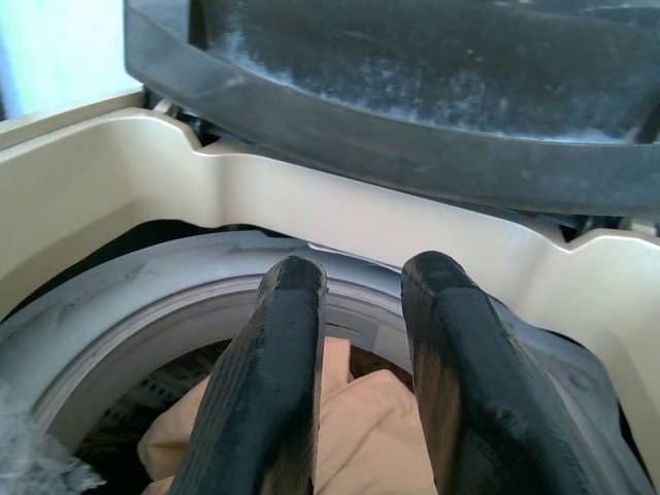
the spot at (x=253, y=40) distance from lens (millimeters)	303
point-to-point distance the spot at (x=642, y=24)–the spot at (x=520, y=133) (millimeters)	87
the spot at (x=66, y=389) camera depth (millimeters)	274
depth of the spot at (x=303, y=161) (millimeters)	323
